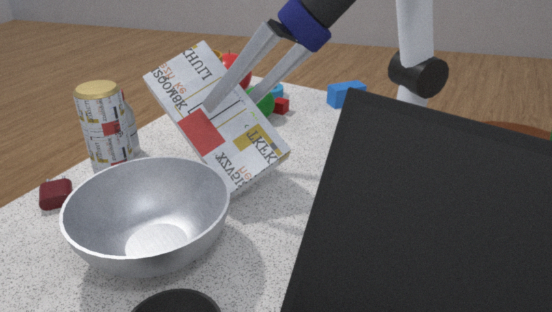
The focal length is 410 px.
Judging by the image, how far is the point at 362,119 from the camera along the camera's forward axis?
0.307 m

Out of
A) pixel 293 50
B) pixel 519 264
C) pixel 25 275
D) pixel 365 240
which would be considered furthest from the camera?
pixel 293 50

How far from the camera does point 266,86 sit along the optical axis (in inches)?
21.37

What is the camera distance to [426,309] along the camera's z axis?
0.933ft

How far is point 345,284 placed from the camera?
31.6 centimetres

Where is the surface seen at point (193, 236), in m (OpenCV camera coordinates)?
(-0.092, 0.089, 0.460)

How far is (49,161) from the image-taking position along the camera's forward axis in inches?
71.74

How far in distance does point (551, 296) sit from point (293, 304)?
18.1 cm

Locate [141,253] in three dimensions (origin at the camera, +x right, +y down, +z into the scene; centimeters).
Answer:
(-14.3, 10.3, 44.0)

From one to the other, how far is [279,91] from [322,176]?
476 millimetres

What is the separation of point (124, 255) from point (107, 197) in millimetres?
72

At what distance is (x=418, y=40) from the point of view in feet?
1.895

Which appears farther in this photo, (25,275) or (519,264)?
(25,275)

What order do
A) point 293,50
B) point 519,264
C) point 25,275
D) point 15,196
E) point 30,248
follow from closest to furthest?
point 519,264 < point 25,275 < point 30,248 < point 293,50 < point 15,196

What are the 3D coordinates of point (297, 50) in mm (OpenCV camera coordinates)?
(27, -133, 520)

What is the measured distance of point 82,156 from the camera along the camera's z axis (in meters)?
1.857

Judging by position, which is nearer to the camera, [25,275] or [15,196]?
[25,275]

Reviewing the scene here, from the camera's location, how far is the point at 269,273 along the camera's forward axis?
42.3cm

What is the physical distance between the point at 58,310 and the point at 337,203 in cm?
27.7

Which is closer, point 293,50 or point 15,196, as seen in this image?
point 293,50

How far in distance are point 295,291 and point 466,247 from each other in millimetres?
139

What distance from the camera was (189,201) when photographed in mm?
490

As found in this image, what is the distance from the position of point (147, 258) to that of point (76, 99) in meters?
0.229
